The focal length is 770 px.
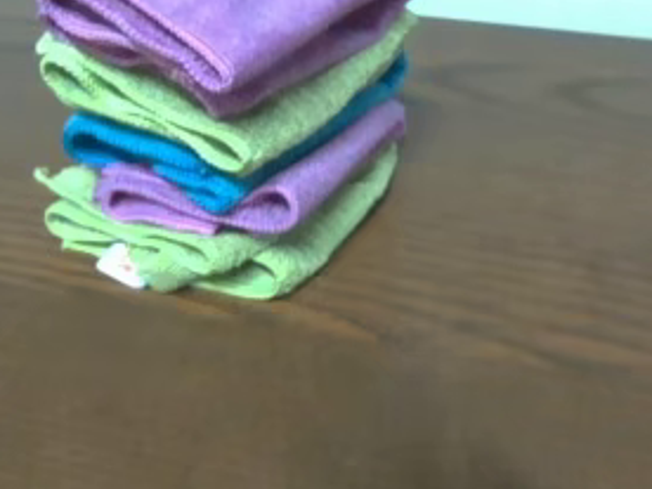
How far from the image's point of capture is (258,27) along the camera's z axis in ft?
0.900

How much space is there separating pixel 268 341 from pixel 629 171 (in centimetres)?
23.9

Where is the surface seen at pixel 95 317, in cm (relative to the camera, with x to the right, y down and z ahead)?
(-10.0, 3.2, 33.3)

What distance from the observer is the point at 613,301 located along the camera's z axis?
0.347 metres

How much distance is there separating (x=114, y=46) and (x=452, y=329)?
178 millimetres

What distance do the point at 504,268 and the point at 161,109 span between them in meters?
0.173

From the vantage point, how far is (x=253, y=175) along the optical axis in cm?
31.4

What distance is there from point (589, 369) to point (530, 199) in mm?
122

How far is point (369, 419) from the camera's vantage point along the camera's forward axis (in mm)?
291

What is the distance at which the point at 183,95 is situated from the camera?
0.300 meters

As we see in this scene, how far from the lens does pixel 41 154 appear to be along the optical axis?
1.421ft

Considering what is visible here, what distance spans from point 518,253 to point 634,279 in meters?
0.055

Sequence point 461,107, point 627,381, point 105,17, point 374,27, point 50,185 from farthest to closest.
point 461,107 > point 50,185 > point 374,27 > point 627,381 > point 105,17

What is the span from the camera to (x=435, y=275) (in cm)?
35.9

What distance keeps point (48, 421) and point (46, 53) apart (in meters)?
0.146

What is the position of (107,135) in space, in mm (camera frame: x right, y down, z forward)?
(-91, -45, 324)

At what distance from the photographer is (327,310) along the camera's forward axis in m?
0.338

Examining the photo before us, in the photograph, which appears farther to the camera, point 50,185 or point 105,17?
point 50,185

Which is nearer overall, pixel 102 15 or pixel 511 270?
pixel 102 15

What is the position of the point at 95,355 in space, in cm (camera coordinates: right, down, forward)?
(-9.5, 4.6, 31.5)

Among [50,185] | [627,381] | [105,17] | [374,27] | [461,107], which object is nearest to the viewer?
[105,17]

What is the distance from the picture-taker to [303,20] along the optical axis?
288mm

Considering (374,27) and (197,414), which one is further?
(374,27)
